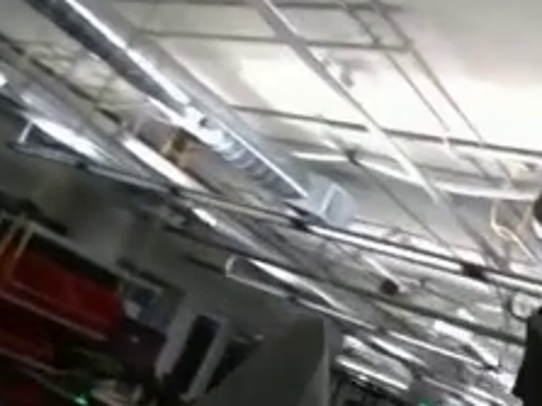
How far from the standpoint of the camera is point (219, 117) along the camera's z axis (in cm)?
554.5

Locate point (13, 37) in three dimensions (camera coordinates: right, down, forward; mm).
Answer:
(-1673, -1082, 5328)

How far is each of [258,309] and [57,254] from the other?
4.813ft

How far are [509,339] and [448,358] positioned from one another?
43.5 centimetres

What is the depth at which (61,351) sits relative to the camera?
5.334 m

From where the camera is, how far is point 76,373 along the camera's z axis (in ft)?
17.181

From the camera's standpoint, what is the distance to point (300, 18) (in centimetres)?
415.6

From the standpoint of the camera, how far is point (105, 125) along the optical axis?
5643mm

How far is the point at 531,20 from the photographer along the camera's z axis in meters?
3.232

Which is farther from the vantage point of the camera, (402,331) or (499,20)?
(402,331)

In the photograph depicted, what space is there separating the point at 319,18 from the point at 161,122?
2067 mm

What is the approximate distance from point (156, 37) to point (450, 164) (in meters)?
2.073

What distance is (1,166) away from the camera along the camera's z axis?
17.819 ft

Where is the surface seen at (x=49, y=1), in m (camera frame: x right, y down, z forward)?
(-1.293, -1.191, 4.787)

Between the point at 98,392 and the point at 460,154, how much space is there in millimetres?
2657

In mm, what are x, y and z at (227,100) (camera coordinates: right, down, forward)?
(-297, -727, 5671)

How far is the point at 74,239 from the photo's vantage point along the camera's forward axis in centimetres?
555.2

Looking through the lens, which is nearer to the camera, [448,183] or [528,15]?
[528,15]

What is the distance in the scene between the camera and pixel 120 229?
5716 millimetres

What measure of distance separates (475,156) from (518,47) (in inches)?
51.18
